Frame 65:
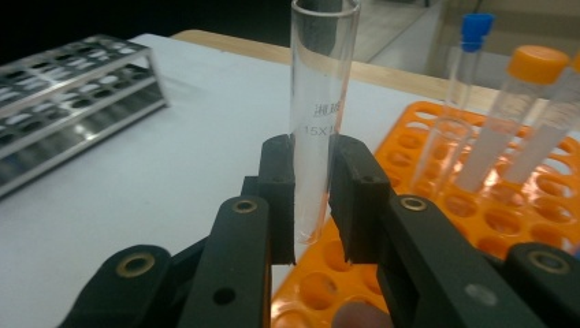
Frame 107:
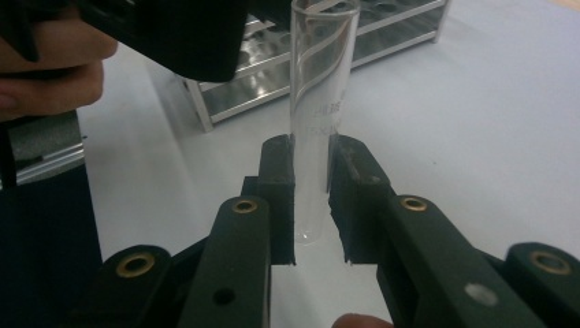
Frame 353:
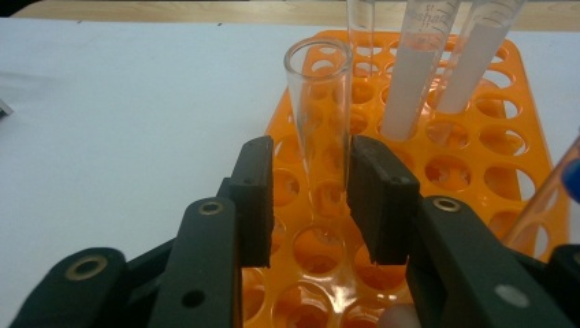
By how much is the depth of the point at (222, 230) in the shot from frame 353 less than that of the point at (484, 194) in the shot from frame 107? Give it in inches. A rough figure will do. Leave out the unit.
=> 5
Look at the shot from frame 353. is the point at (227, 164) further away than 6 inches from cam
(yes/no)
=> yes
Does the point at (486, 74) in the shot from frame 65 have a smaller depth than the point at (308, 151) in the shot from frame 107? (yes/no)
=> no
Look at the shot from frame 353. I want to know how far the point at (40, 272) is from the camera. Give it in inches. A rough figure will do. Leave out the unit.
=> 7
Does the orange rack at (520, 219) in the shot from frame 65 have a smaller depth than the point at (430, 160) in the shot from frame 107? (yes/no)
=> yes
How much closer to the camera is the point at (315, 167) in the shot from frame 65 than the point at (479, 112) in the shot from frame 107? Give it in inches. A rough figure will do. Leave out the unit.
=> 5
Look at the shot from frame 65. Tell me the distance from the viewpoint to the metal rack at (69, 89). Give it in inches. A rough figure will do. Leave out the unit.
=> 11
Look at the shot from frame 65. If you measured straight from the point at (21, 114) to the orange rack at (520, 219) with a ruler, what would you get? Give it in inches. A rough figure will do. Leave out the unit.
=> 16
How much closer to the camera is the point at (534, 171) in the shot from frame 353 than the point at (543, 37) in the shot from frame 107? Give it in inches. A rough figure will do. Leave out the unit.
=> 7
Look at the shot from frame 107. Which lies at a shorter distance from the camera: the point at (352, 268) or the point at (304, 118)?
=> point at (304, 118)
